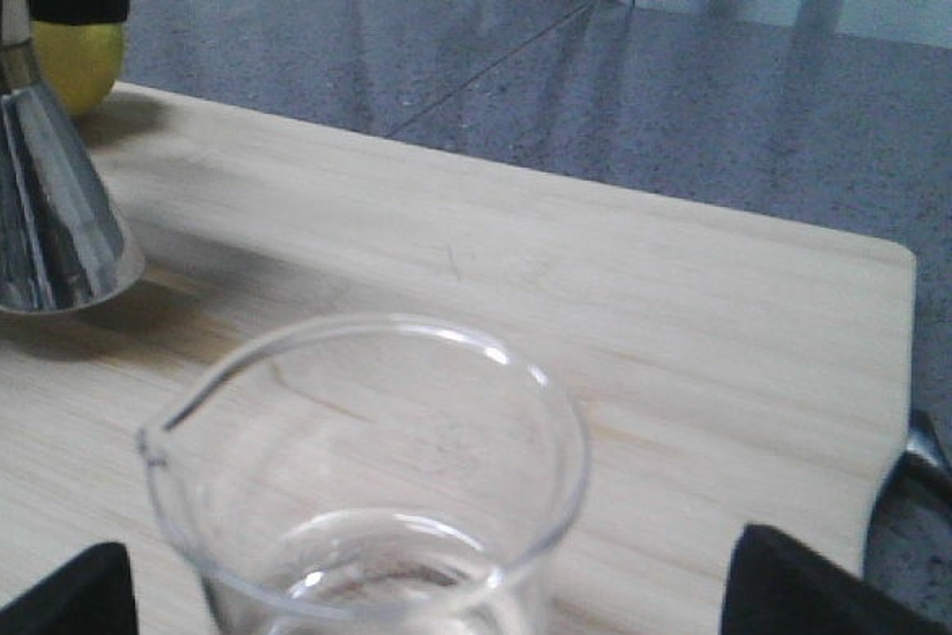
### In the camera image, which side of the wooden board at (729, 345) is the hand on: right or left?
Left

### Taking the wooden board at (729, 345) as the reference point, is the lemon at (78, 56) to the right or to the left in the picture?
Left

### Would the fingertips stop short of the wooden board at (729, 345) with the gripper advancing 8 cm? (yes/no)
Yes

### Which direction on screen, down or up, brings the lemon at (78, 56) to the wooden board at (729, 345)?
Down

### do the fingertips overshoot the lemon at (78, 56) when the gripper goes 14 cm forward? (yes/no)
No

